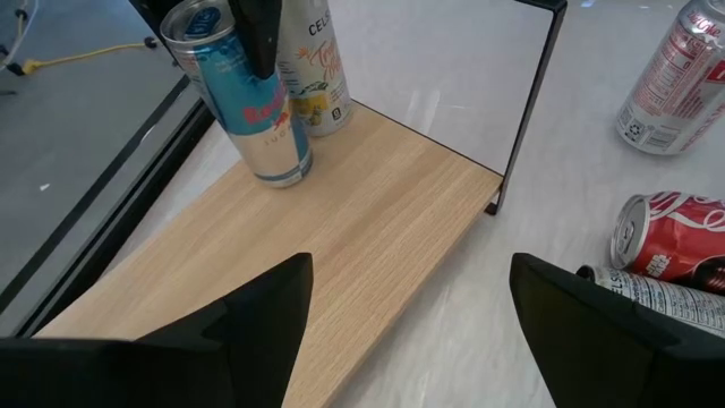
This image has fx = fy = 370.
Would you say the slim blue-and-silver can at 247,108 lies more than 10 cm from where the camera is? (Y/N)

Y

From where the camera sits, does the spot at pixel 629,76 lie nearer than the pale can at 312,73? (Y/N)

N

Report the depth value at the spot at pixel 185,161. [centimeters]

40.4 cm

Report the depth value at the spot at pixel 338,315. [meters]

0.240 m

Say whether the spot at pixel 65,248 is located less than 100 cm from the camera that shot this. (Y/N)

N

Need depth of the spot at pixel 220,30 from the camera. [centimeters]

19.8 cm

